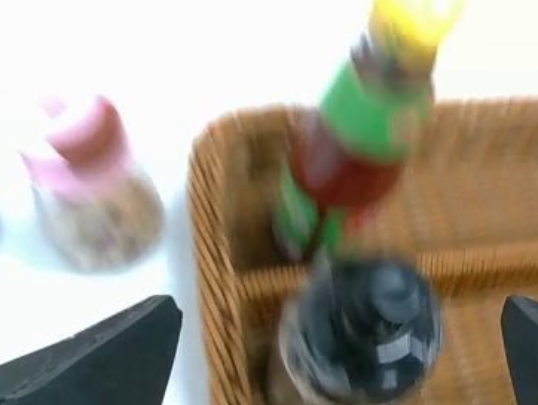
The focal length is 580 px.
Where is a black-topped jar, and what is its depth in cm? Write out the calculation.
Location: (358, 341)
Edge pixels: (290, 302), (412, 392)
Span in the image = √((412 - 290)² + (392 - 302)²) = 152 px
Real span ≈ 5.6 cm
Distance from the camera = focal length × real span / span in the image = 580 × 5.6 / 152 = 21.4 cm
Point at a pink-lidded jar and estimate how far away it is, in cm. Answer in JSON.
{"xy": [101, 213], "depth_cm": 27.2}
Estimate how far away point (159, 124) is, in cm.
36.5
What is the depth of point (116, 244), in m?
0.300
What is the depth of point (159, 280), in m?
0.324
